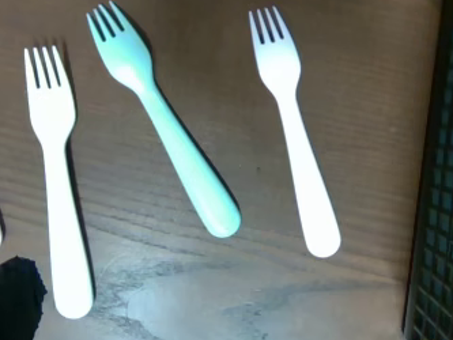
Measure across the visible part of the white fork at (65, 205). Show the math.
Actual size: about 16.2 cm
Edge pixels: (44, 48), (80, 316)
Apparent size = sqrt((80 - 44)^2 + (316 - 48)^2) = 270 px
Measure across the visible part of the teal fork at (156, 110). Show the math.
Actual size: about 15.9 cm
Edge pixels: (98, 7), (227, 235)
Apparent size = sqrt((227 - 98)^2 + (235 - 7)^2) = 262 px
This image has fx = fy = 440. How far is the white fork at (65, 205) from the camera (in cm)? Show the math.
Depth = focal length * actual size / apparent size = 440 * 16.2 / 270 = 26.4 cm
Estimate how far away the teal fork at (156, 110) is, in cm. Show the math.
Depth = focal length * actual size / apparent size = 440 * 15.9 / 262 = 26.7 cm
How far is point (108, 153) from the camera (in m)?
0.268
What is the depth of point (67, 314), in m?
0.264
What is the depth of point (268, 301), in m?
0.277
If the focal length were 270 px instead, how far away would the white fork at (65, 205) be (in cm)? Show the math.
Depth = focal length * actual size / apparent size = 270 * 16.2 / 270 = 16.2 cm
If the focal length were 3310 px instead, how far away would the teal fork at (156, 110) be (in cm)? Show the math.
Depth = focal length * actual size / apparent size = 3310 * 15.9 / 262 = 200.9 cm
